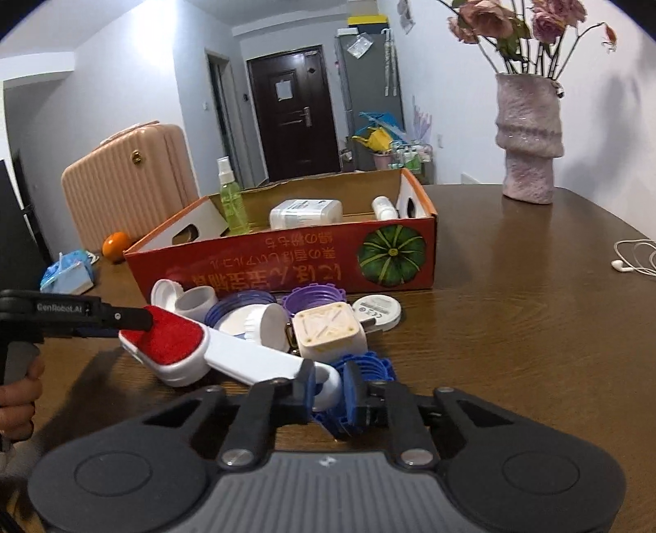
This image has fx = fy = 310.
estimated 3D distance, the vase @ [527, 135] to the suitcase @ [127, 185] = 74.4 cm.
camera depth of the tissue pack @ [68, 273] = 37.5 cm.
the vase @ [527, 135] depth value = 38.3 cm.
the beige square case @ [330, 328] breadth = 4.2 cm.
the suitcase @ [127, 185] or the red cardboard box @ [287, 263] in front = The red cardboard box.
